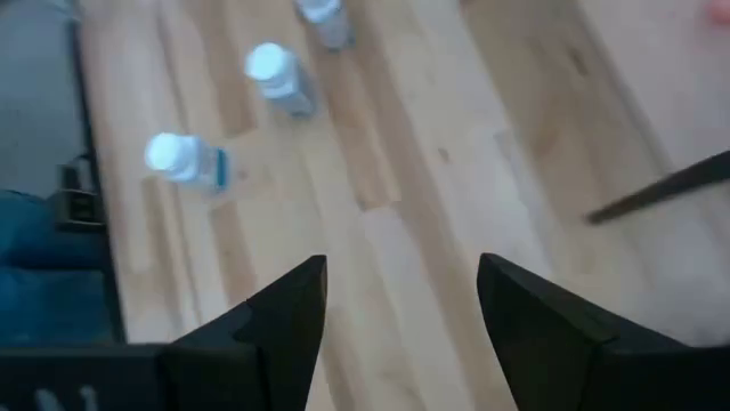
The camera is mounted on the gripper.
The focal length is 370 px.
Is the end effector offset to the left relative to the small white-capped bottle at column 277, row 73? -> no
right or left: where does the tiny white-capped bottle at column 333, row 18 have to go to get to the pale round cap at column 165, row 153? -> left
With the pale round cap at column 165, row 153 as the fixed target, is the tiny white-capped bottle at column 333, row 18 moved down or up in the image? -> down
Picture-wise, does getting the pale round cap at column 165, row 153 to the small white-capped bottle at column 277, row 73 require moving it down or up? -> up
